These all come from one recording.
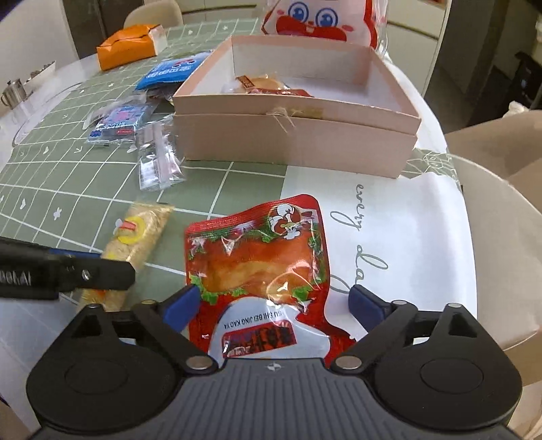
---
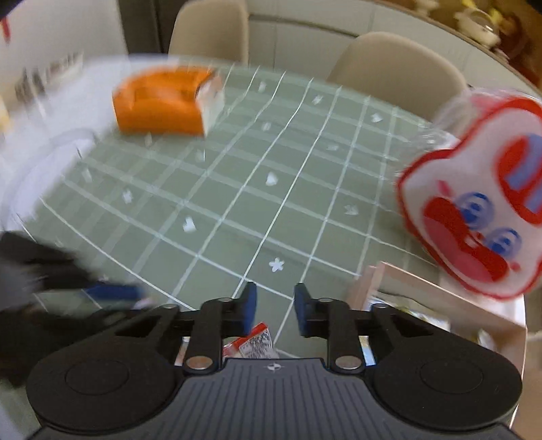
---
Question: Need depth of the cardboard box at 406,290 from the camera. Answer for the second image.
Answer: around 17.4 centimeters

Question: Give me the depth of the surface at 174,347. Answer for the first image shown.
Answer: around 6.0 centimeters

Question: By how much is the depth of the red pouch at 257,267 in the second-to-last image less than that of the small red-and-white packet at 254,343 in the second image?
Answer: 5.7 centimeters

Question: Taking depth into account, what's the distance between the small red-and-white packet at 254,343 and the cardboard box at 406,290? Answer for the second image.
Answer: around 13.1 centimeters

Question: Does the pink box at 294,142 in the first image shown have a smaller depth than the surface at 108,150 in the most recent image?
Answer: yes

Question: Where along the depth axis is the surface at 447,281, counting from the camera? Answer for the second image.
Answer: around 23.2 centimeters

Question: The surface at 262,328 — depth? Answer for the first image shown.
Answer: around 12.1 centimeters

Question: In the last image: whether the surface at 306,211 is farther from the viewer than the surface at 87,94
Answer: no

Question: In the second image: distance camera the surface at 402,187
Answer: around 23.2 centimeters

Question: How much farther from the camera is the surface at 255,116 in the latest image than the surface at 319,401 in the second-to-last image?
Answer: 31.7 centimeters

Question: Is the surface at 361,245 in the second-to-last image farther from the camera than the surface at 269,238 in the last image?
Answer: no

